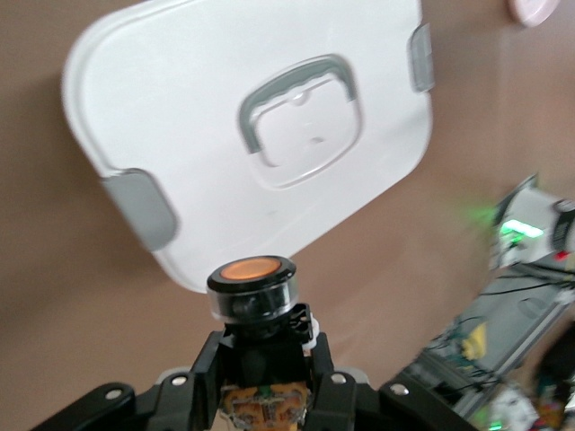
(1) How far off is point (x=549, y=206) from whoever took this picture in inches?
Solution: 31.8 in
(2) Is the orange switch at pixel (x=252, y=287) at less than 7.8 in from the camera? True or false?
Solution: True
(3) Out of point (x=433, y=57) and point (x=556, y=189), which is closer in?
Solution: Point (x=433, y=57)
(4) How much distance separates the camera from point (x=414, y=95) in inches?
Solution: 15.0 in
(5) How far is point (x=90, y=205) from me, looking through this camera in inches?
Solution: 14.9 in
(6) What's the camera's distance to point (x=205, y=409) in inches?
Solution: 4.9 in
